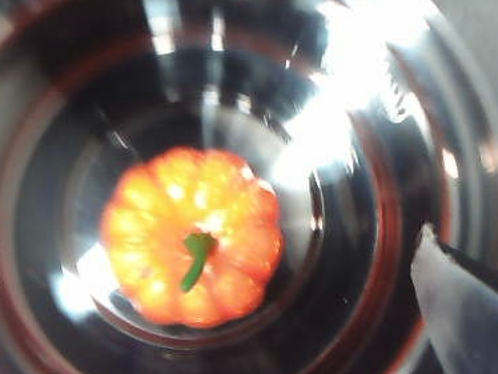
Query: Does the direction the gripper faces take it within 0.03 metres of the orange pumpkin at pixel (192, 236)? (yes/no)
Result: No.
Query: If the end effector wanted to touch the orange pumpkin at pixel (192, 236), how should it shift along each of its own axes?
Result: 0.005 metres left / 0.053 metres down / 0.093 metres forward.
